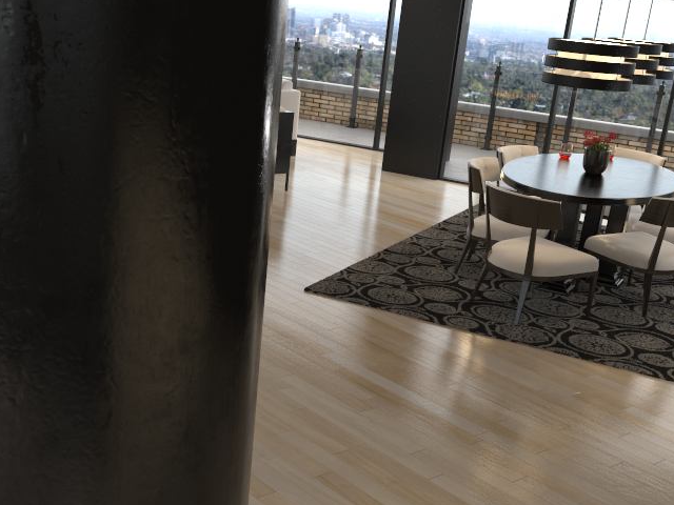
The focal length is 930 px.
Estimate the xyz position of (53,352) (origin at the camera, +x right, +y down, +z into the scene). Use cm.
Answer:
(-33, 11, 104)

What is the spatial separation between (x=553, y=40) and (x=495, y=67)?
4.17 metres

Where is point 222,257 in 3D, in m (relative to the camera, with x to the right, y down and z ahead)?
(-0.14, 0.01, 1.13)

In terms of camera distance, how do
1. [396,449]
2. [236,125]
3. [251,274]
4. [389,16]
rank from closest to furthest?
[236,125] < [251,274] < [396,449] < [389,16]

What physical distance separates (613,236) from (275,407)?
3176 millimetres

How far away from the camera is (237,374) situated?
122 cm

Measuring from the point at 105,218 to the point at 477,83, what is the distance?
30.8ft

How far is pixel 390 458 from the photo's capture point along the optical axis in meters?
3.92

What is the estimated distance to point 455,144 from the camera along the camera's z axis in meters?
10.3

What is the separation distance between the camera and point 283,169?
8982 mm

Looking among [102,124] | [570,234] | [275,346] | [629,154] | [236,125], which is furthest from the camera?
[629,154]

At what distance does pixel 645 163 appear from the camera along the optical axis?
762 cm

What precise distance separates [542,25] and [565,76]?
4131 mm

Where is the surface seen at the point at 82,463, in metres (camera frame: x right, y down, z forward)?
(-0.31, 0.26, 1.09)

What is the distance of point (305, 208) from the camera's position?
8.41m

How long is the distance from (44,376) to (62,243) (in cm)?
16

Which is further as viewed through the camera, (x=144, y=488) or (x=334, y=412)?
(x=334, y=412)

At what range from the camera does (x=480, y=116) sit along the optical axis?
1015 cm

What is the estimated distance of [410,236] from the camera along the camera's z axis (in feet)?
25.6

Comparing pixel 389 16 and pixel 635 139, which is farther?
pixel 389 16

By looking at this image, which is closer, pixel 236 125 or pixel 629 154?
pixel 236 125

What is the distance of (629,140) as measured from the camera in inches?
375

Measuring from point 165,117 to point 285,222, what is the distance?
6816mm
